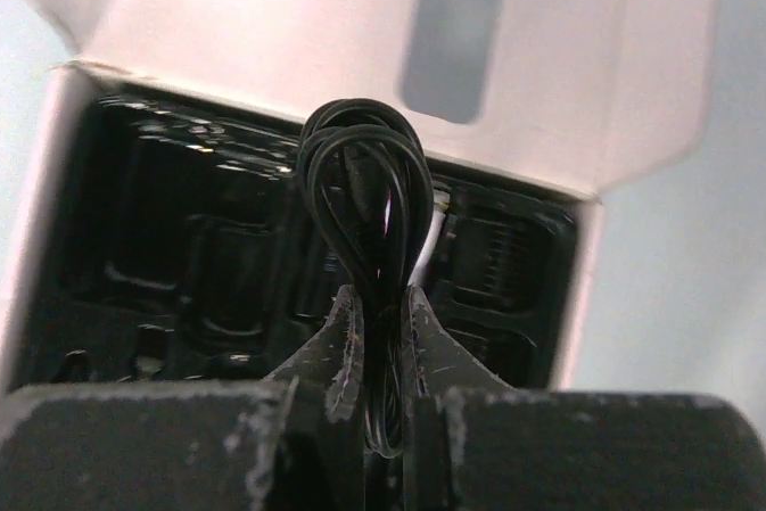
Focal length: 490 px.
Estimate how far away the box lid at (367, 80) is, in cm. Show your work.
Physical size ~ 25.6 cm
Edges: (138, 80), (707, 80)
Apparent size = 707 - 138 = 569 px
Depth = focal length * physical size / apparent size = 490 * 25.6 / 569 = 22.0 cm
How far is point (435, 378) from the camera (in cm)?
7.9
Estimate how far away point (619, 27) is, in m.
0.267
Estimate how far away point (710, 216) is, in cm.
34.1
